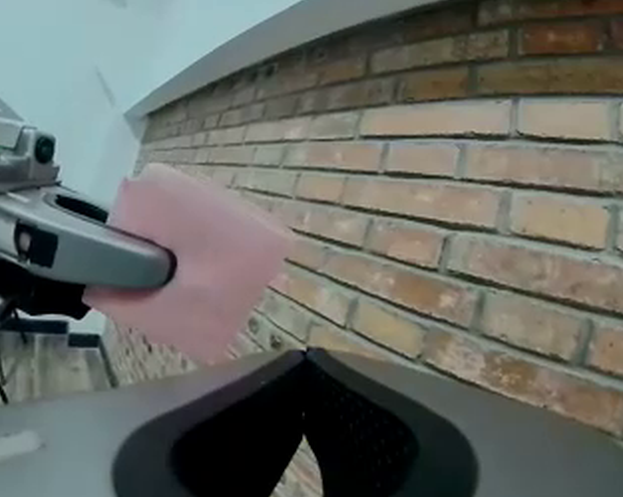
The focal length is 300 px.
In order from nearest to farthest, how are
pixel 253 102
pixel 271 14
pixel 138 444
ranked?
pixel 138 444, pixel 271 14, pixel 253 102

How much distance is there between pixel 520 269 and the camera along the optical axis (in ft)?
0.974

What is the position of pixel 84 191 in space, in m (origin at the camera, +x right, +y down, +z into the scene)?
(-1.279, -0.288, 1.433)

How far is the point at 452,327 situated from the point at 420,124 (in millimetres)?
280

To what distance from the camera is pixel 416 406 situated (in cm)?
7.2

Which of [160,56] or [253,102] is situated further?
[160,56]

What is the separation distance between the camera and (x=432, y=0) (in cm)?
33.3

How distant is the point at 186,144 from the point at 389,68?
0.838 meters

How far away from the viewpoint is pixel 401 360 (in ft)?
1.269

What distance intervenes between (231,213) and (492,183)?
0.314 metres

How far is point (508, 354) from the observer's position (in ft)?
0.972

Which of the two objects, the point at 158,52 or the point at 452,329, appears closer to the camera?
the point at 452,329

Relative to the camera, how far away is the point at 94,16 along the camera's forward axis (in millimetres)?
1244

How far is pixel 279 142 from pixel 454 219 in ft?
1.364

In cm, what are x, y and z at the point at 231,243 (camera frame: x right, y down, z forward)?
(-4.4, -0.2, 16.4)

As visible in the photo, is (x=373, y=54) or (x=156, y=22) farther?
(x=156, y=22)

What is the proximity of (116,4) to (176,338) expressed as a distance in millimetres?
2213

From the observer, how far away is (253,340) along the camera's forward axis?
1.973 feet

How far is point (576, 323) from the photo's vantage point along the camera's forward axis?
25.1cm

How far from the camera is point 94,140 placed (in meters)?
1.417

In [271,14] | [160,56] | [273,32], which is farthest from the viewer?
[160,56]

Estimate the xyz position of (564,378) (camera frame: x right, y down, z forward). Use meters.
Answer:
(0.260, 0.143, 0.252)

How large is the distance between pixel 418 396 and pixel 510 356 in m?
0.300
